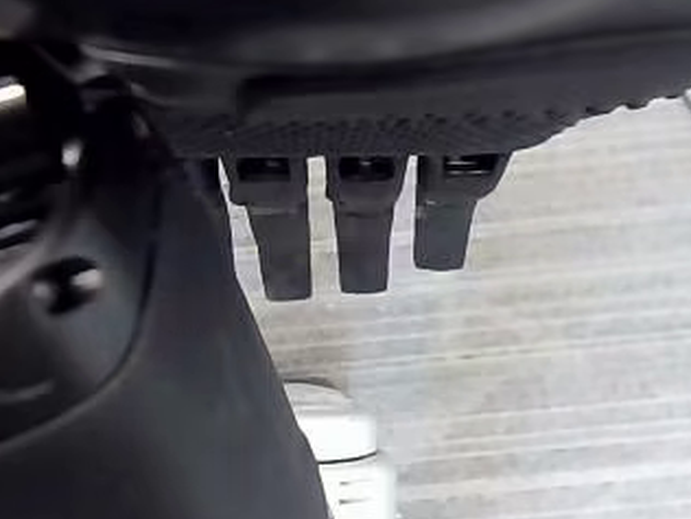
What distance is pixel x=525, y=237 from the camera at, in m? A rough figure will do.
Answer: 0.66 m.
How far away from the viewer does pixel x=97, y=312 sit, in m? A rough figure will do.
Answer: 0.06 m.
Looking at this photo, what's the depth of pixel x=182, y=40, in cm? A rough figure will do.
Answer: 6 cm.
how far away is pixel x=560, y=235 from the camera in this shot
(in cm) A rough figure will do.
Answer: 66 cm.
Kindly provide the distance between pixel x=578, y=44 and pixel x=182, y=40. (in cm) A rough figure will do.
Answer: 4 cm.
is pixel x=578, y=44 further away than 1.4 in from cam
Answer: Yep.
